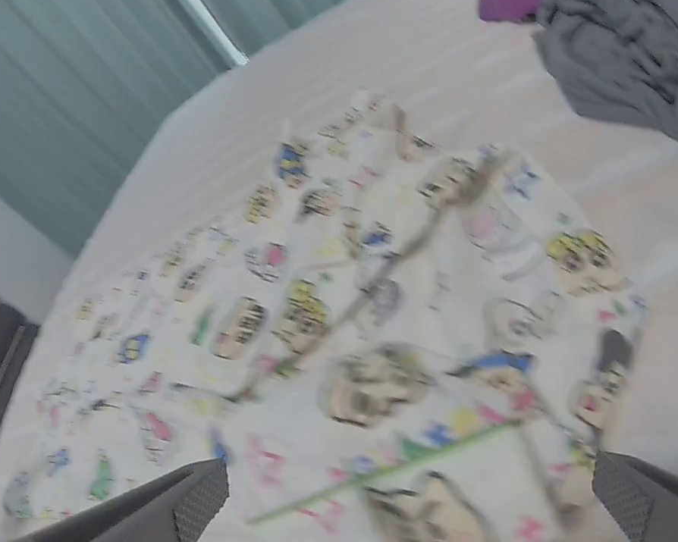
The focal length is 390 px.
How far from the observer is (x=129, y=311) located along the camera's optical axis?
1.500 ft

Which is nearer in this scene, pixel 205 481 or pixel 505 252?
pixel 205 481

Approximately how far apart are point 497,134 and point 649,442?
24.2cm

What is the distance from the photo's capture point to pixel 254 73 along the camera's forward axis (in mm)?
1000

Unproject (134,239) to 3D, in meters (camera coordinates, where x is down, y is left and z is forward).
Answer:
(-0.051, 0.345, 0.633)

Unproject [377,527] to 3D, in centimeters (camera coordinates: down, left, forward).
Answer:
(10.0, -1.2, 13.7)

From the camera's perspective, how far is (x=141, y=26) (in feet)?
4.659

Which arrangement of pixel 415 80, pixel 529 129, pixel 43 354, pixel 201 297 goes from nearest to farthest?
pixel 529 129, pixel 201 297, pixel 415 80, pixel 43 354

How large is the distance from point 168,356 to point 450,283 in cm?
26.1

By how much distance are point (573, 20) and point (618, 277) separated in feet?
0.897

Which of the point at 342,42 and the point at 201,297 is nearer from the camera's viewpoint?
the point at 201,297

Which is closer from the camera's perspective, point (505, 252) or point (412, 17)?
point (505, 252)

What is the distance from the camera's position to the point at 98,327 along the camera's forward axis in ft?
1.606

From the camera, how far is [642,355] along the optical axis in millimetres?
136

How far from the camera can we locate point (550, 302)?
6.79 inches

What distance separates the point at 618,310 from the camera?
0.147 metres

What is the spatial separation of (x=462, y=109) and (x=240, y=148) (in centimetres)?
38.3

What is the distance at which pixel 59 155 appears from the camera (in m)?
1.807

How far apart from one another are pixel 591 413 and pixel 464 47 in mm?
444

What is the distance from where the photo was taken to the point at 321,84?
1.964ft

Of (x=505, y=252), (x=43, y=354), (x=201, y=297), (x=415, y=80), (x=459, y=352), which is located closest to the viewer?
(x=459, y=352)

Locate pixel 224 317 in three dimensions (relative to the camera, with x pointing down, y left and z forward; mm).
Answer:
(37, 92, 311)

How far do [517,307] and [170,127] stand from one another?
130.1 cm
